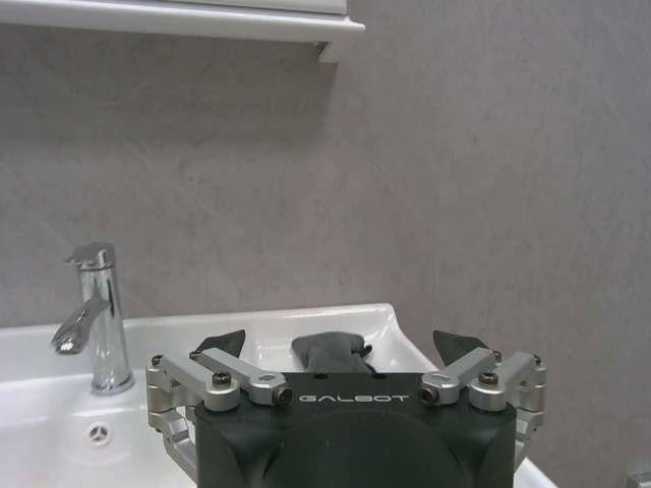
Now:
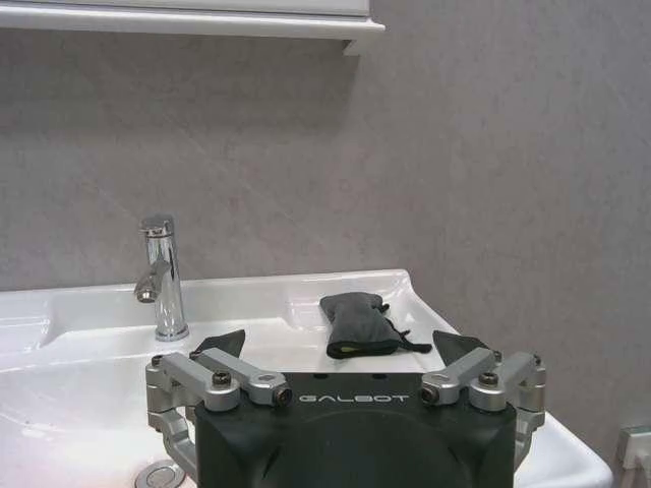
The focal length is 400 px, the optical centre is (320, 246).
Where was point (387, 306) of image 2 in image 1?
[369, 348]
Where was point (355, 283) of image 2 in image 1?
[333, 321]
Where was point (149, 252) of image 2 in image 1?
[82, 288]
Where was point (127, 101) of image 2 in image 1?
[64, 108]
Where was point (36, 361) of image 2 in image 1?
out of view
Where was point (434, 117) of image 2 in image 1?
[421, 133]
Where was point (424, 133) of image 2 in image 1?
[410, 151]
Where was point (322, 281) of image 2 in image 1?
[296, 318]
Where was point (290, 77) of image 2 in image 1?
[258, 86]
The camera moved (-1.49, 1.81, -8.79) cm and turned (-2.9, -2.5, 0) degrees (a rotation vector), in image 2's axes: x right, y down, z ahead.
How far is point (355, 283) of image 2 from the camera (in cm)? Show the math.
Same point in image 1: (333, 321)
Lens distortion: small
Without the rotation = (333, 321) rotated by (2.9, 2.5, 0) degrees = (350, 300)
Disparity in y = 300 − 283 = 17 px
Pixels from centre = 300 − 246 = 54 px
Depth = (focal length × move down − pixels from centre × move ahead) ÷ disparity = (400 × 1.81 − 54 × (-8.79)) ÷ 17 = (724 − (-474.66)) ÷ 17 = 1198.66 ÷ 17 = 70.5 cm
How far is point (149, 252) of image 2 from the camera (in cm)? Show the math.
Same point in image 1: (82, 288)
Lens distortion: small
Without the rotation = (82, 288) rotated by (2.9, 2.5, 0) degrees = (106, 267)
Disparity in x = 106 − 149 = -43 px
Pixels from centre = 106 − 320 = -214 px
Depth = (focal length × move right − pixels from centre × move ahead) ÷ disparity = (400 × (-1.49) − (-214) × (-8.79)) ÷ (-43) = (-596 − 1881.06) ÷ (-43) = -2477.06 ÷ (-43) = 57.6 cm
